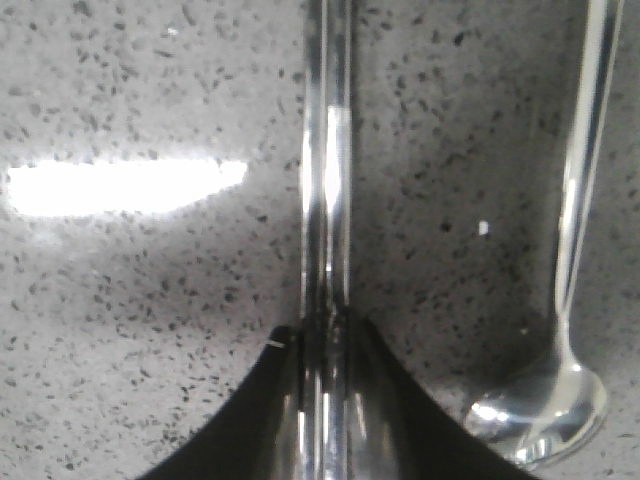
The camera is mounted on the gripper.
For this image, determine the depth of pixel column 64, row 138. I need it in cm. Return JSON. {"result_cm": 10.8}
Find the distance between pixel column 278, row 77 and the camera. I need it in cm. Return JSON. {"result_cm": 10.5}
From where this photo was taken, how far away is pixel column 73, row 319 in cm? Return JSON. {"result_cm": 12.2}
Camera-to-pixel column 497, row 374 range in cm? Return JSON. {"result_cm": 13.2}
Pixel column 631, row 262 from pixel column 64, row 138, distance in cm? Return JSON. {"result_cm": 13.6}
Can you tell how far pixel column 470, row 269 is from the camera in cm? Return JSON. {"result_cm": 12.1}
